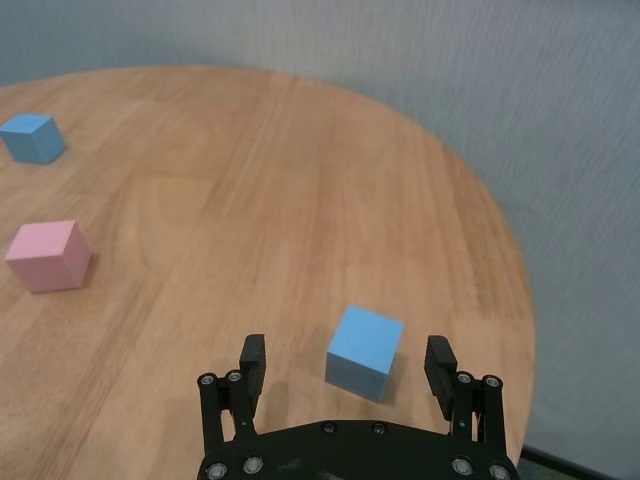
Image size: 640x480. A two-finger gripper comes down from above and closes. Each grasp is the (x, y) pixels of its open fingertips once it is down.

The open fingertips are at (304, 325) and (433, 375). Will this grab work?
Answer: Yes

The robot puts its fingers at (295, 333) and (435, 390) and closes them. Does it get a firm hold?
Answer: Yes

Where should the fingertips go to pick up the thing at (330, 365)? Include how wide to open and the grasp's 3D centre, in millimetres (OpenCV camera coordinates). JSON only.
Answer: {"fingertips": [[315, 343], [410, 380]], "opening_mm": 52, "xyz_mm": [22, 62, 204]}

